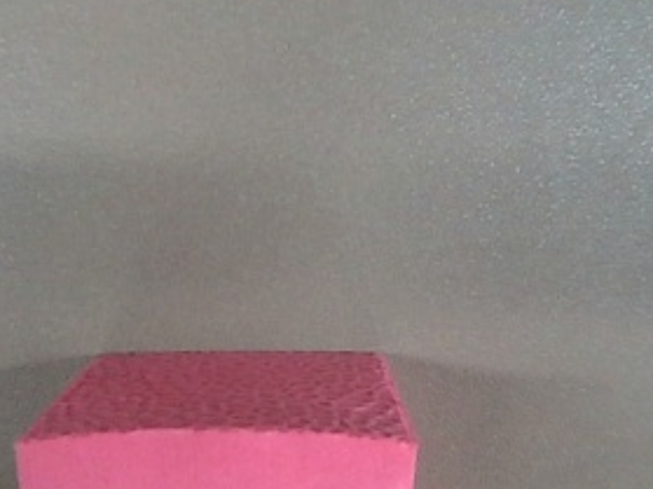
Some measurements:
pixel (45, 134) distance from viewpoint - 7.2 inches
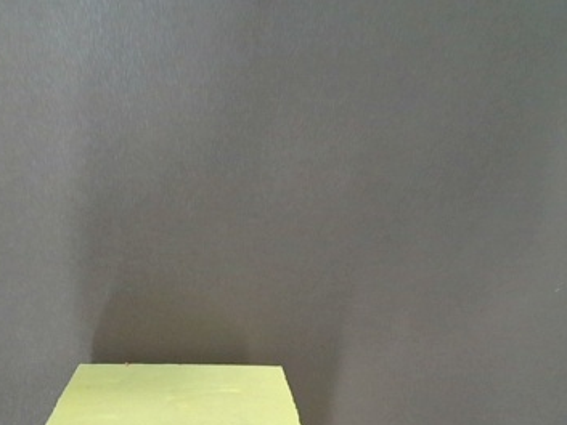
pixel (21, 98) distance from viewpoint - 7.3 inches
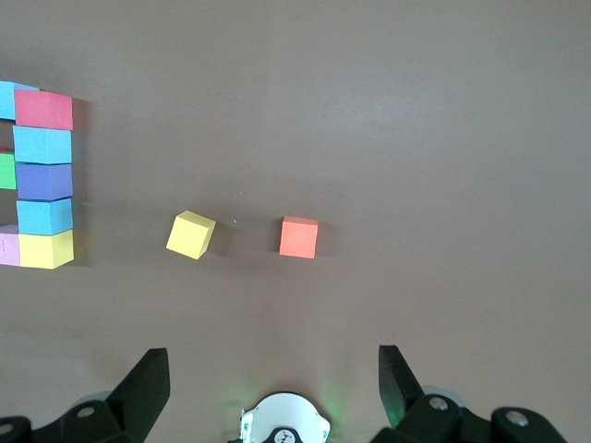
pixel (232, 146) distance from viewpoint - 25.8 inches
